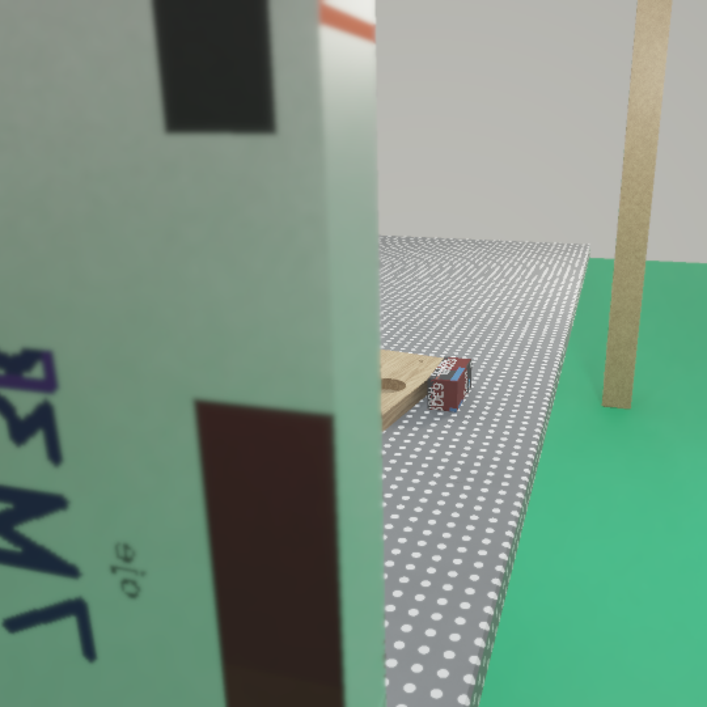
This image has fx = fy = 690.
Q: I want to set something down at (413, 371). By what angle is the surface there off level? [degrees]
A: 0°
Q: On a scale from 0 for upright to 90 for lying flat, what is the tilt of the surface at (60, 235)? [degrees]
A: 0°
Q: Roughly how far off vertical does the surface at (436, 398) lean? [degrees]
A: 0°
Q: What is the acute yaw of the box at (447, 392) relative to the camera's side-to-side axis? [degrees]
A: 69°
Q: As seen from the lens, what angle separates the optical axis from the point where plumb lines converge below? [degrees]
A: 72°
